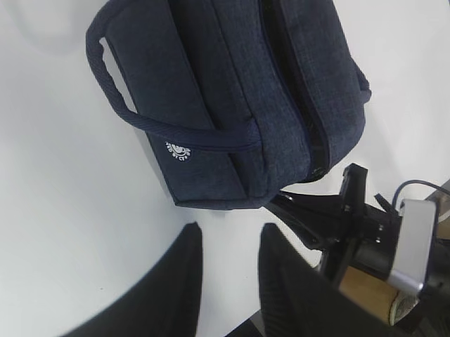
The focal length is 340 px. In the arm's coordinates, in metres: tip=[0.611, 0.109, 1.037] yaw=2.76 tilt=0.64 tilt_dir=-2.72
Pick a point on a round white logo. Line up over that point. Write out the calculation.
Round white logo: pixel (181, 154)
Going straight down, the gripper lands at: (108, 208)
Gap right in the picture ≈ 0.048 m
Gap up in the picture ≈ 0.053 m
Picture right, in the arm's axes = (cos(yaw), sin(yaw)) = (cos(2.76), sin(2.76)) = (-0.928, 0.372)
Picture up, in the arm's axes = (-sin(yaw), cos(yaw)) = (-0.372, -0.928)
Move = gap right * picture right + gap up * picture up = 0.048 * (-0.928, 0.372) + 0.053 * (-0.372, -0.928) = (-0.064, -0.031) m
New position = tip + move = (0.611, 0.109) + (-0.064, -0.031) = (0.547, 0.078) m
Length of the move = sqrt((-0.064)^2 + (-0.031)^2) = 0.071 m
Lined up before moving (within 0.02 m)? 0.071 >= 0.02, so no
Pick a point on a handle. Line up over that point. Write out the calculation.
Handle: pixel (241, 138)
Going straight down, the gripper lands at: (108, 208)
Gap right in the picture ≈ 0.057 m
Gap up in the picture ≈ 0.057 m
Picture right, in the arm's axes = (cos(yaw), sin(yaw)) = (cos(2.76), sin(2.76)) = (-0.928, 0.372)
Picture up, in the arm's axes = (-sin(yaw), cos(yaw)) = (-0.372, -0.928)
Move = gap right * picture right + gap up * picture up = 0.057 * (-0.928, 0.372) + 0.057 * (-0.372, -0.928) = (-0.074, -0.032) m
New position = tip + move = (0.611, 0.109) + (-0.074, -0.032) = (0.537, 0.077) m
Length of the move = sqrt((-0.074)^2 + (-0.032)^2) = 0.081 m
Lined up before moving (within 0.02 m)? 0.081 >= 0.02, so no
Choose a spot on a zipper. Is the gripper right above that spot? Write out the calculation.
Zipper: pixel (277, 34)
Going straight down, the gripper lands at: (108, 208)
Gap right in the picture ≈ 0.089 m
Gap up in the picture ≈ 0.137 m
Picture right, in the arm's axes = (cos(yaw), sin(yaw)) = (cos(2.76), sin(2.76)) = (-0.928, 0.372)
Picture up, in the arm's axes = (-sin(yaw), cos(yaw)) = (-0.372, -0.928)
Move = gap right * picture right + gap up * picture up = 0.089 * (-0.928, 0.372) + 0.137 * (-0.372, -0.928) = (-0.134, -0.094) m
New position = tip + move = (0.611, 0.109) + (-0.134, -0.094) = (0.477, 0.015) m
Length of the move = sqrt((-0.134)^2 + (-0.094)^2) = 0.164 m
Lined up (within 0.02 m)? 0.164 >= 0.02, so no
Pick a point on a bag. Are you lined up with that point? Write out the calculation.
Bag: pixel (249, 89)
Going straight down, the gripper lands at: (108, 208)
Gap right in the picture ≈ 0.059 m
Gap up in the picture ≈ 0.089 m
Picture right, in the arm's axes = (cos(yaw), sin(yaw)) = (cos(2.76), sin(2.76)) = (-0.928, 0.372)
Picture up, in the arm's axes = (-sin(yaw), cos(yaw)) = (-0.372, -0.928)
Move = gap right * picture right + gap up * picture up = 0.059 * (-0.928, 0.372) + 0.089 * (-0.372, -0.928) = (-0.088, -0.061) m
New position = tip + move = (0.611, 0.109) + (-0.088, -0.061) = (0.523, 0.048) m
Length of the move = sqrt((-0.088)^2 + (-0.061)^2) = 0.107 m
Lined up (within 0.02 m)? 0.107 >= 0.02, so no
